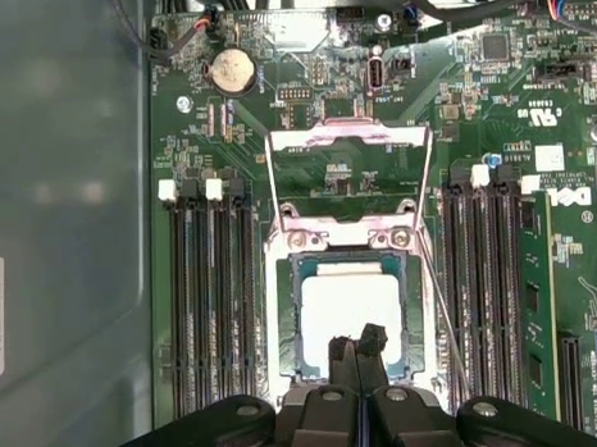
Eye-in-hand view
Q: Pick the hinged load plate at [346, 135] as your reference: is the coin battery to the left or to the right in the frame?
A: left
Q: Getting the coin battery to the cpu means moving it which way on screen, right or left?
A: right
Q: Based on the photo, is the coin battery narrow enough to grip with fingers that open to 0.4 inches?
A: no
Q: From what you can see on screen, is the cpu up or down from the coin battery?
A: down
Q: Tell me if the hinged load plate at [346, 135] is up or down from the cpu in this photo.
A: up
